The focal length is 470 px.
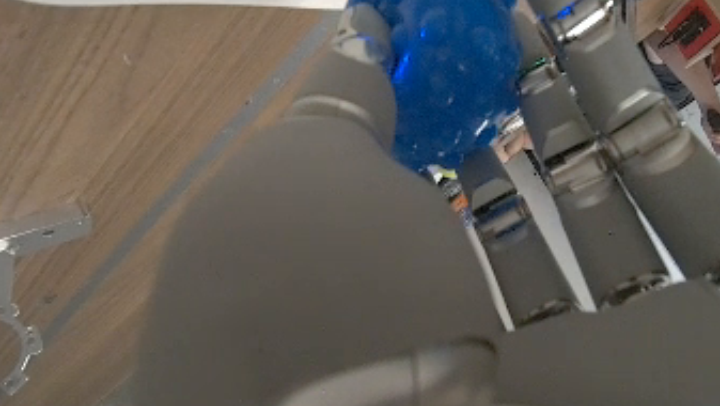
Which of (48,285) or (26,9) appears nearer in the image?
(26,9)

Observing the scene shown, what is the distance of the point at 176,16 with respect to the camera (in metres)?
0.258

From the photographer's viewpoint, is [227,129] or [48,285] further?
[48,285]

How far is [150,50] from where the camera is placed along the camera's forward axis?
271 mm

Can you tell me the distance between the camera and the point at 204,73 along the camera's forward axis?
1.002 feet

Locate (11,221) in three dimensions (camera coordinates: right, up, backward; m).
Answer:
(-0.218, -0.010, -0.341)

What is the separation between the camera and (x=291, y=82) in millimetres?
361

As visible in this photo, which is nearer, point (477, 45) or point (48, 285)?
point (477, 45)

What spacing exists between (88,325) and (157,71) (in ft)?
1.304

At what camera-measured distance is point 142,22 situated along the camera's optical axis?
9.91 inches

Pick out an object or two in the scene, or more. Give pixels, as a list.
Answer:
- blue stress ball [434,45]

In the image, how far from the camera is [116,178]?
14.12 inches

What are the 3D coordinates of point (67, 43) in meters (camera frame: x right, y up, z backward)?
(-0.133, 0.069, -0.244)

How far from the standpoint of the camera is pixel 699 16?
89.2 cm

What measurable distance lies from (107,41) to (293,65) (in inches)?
4.70

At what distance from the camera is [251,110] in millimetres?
367

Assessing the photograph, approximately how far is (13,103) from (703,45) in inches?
44.64

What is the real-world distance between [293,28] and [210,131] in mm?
102
